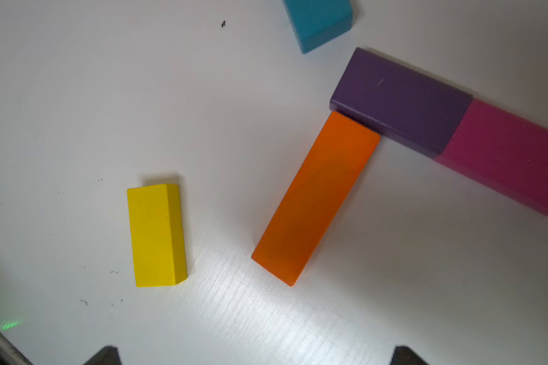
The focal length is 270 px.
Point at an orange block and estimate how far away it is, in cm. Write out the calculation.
Position in the image: (317, 197)
Opposite edges: (290, 185), (337, 212)
Span in pixels = sqrt((337 - 290)**2 + (212 - 185)**2) = 54 px
Actual span ~ 2.9 cm
Depth = focal length * actual span / span in pixels = 270 * 2.9 / 54 = 14.5 cm
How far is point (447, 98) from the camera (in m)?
0.130
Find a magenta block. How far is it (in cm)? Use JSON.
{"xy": [524, 160], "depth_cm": 12.2}
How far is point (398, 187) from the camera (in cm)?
14.9
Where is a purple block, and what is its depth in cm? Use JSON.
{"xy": [400, 106], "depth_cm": 13.4}
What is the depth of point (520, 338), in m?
0.135
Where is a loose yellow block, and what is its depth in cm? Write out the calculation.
Position in the image: (157, 234)
Opposite edges: (131, 238), (183, 233)
Span in pixels = sqrt((183 - 131)**2 + (238 - 233)**2) = 52 px
Actual span ~ 3.3 cm
Depth = focal length * actual span / span in pixels = 270 * 3.3 / 52 = 17.1 cm
